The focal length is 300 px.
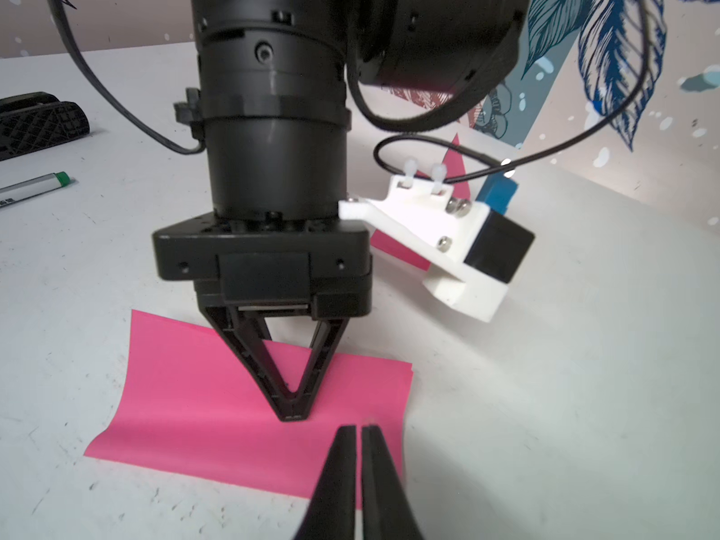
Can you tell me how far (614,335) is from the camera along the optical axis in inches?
9.89

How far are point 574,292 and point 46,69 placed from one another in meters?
0.66

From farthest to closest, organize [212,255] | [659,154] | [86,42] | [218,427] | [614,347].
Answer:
[86,42] → [659,154] → [614,347] → [218,427] → [212,255]

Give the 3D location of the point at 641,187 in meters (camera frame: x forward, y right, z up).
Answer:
(0.465, 0.427, 0.118)

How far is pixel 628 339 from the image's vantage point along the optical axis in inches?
9.85

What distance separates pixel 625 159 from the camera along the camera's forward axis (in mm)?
463

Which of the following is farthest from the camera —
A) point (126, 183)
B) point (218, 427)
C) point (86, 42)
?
point (86, 42)

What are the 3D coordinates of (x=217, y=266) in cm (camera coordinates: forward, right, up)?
(9.0, -4.3, 0.1)

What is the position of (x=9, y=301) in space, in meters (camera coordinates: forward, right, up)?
(0.178, -0.210, -0.017)

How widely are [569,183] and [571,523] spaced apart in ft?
1.33

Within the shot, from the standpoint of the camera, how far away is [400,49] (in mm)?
115

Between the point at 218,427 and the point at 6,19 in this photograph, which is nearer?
the point at 218,427

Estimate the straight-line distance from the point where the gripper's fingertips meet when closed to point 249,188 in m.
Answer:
0.09

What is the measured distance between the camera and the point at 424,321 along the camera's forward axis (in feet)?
0.74

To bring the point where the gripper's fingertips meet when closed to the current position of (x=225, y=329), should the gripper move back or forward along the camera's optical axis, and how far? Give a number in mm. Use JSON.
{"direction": "forward", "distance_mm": 31}

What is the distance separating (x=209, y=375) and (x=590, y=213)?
445mm

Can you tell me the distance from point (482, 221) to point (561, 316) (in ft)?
0.58

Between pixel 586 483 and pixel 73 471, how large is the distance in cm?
25.9

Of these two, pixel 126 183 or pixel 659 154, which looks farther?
pixel 659 154

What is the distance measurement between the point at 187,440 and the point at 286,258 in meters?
0.12

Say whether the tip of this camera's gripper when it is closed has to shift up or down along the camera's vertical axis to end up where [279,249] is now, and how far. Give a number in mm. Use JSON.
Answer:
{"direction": "up", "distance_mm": 56}

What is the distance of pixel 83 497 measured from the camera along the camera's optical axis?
0.13 meters

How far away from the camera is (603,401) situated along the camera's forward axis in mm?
208

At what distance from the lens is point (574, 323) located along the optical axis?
0.25m

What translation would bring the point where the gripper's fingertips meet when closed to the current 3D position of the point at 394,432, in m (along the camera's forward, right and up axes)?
(0.075, 0.020, -0.035)

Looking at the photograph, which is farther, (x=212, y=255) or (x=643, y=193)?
(x=643, y=193)

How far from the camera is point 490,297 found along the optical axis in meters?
0.14
